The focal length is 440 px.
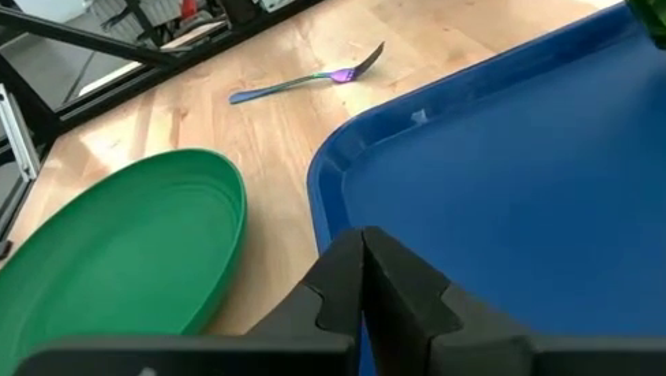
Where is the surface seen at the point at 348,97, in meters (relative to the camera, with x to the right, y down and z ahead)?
(0.015, -0.086, 0.421)

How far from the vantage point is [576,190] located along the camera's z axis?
0.851ft

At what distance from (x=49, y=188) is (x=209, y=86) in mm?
236

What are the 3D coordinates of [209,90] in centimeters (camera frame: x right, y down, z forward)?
(-15.9, -12.5, 55.7)

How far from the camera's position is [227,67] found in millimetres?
587

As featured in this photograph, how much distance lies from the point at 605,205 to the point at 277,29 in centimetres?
49.5

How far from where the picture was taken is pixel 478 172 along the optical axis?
297 mm

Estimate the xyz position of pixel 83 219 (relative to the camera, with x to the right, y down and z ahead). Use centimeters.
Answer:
(-22.8, 2.9, 39.4)

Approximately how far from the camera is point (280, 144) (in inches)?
16.14

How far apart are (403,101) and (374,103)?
52 millimetres

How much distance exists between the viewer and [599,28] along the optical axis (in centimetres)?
33.7

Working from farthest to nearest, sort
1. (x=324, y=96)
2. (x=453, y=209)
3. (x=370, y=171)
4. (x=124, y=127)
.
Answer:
1. (x=124, y=127)
2. (x=324, y=96)
3. (x=370, y=171)
4. (x=453, y=209)

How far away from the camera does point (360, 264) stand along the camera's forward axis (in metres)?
0.08

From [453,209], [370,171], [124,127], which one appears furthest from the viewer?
[124,127]

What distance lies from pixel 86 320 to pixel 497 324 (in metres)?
0.35

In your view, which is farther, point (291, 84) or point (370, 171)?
point (291, 84)

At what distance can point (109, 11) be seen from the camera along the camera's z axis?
2171 millimetres

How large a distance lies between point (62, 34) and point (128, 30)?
1941 mm

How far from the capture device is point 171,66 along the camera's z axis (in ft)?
2.09

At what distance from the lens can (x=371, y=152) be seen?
1.155 feet

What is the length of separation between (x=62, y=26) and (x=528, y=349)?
699 mm

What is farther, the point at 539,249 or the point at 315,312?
the point at 539,249

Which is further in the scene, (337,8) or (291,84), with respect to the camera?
(337,8)
